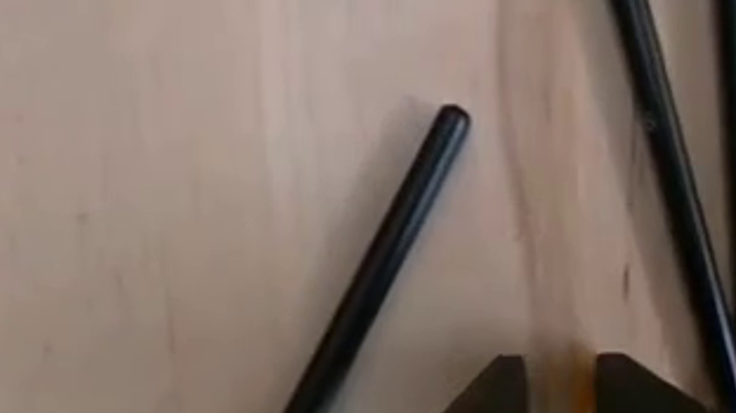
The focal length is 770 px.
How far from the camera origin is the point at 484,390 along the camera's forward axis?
3.46 inches

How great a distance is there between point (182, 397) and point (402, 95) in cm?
4.5

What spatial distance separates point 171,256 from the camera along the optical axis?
9.6 cm

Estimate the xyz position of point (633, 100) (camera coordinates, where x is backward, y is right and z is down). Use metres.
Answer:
(-0.091, 0.033, -0.013)

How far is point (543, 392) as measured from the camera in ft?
0.304

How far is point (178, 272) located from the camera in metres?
0.096

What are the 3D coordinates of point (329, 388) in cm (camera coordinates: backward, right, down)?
(-9.3, -0.4, 2.2)

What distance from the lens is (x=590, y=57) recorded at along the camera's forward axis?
0.300 ft

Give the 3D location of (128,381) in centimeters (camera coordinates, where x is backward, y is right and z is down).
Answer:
(-9.7, -2.8, 2.1)

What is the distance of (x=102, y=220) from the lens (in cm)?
9.6

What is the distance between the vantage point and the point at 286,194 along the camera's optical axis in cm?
9.4

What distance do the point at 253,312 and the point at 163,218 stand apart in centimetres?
1.5

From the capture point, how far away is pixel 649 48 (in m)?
0.089

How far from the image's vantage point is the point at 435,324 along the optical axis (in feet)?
0.306

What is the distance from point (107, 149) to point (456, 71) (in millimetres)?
42

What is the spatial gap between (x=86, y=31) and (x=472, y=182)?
48 millimetres

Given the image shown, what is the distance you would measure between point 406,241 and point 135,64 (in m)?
0.038
